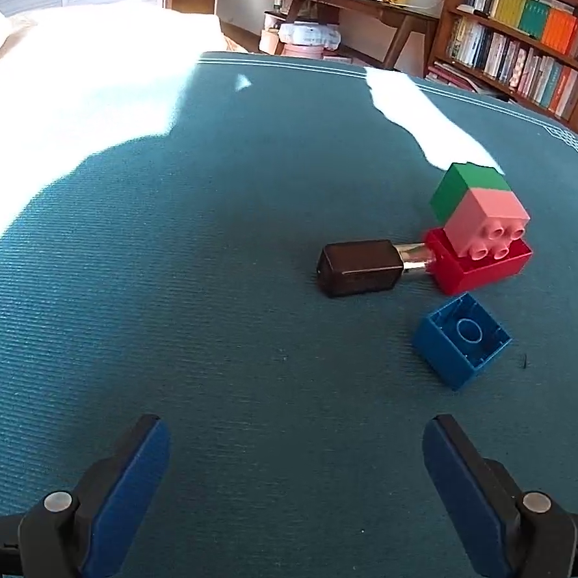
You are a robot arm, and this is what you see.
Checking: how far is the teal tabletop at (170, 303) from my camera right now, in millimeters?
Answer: 168 mm
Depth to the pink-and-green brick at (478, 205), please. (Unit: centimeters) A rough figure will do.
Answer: 16 cm
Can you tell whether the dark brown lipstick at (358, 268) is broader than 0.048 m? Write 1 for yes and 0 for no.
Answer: 0
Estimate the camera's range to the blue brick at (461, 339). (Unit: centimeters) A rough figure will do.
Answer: 16 cm
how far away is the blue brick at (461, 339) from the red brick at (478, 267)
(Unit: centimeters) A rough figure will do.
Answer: 5 cm
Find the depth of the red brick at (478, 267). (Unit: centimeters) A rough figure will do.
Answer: 18 cm
